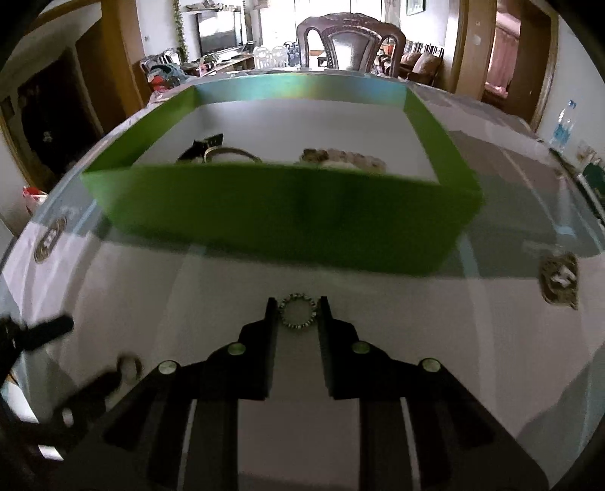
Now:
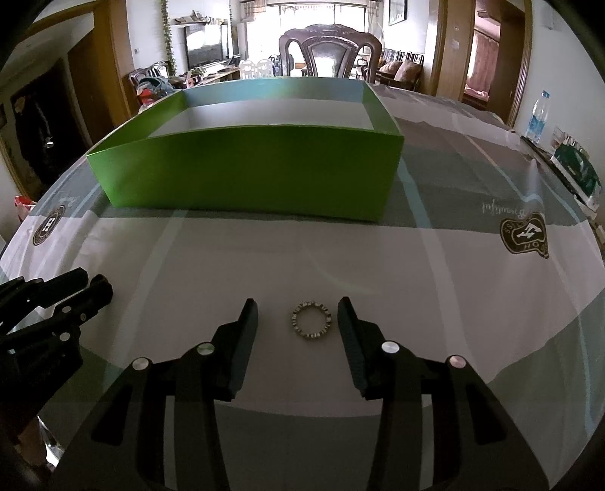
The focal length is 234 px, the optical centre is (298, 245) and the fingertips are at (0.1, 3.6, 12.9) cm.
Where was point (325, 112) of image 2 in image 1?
[358, 117]
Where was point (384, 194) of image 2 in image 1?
[443, 251]
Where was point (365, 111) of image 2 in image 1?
[410, 125]
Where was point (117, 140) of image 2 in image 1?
[117, 152]
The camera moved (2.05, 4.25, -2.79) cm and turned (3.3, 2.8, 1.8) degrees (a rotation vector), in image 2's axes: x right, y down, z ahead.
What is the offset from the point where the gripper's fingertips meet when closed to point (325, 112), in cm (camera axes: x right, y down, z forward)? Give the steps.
Same point in image 1: (358, 117)
Lens distortion: too large to triangulate
Estimated depth ≈ 27.5 cm
Right of the camera ≈ 3.6 cm
Down from the camera ≈ -17.8 cm
From the fingertips = (right, down, depth) − fingertips = (3.6, -17.8, 27.5) − (0.1, 3.6, 12.9) = (3.5, -21.4, 14.6) cm
Between the fingers? no
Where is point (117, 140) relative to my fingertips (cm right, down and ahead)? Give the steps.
Same point in image 1: (117, 152)
Lens distortion: too large to triangulate
Estimated depth ≈ 17.4 cm
Right of the camera ≈ -19.5 cm
Down from the camera ≈ -11.2 cm
From the fingertips = (right, down, depth) − fingertips = (-19.5, -11.2, 17.4) − (0.1, 3.6, 12.9) = (-19.6, -14.8, 4.5) cm
Between the fingers? no
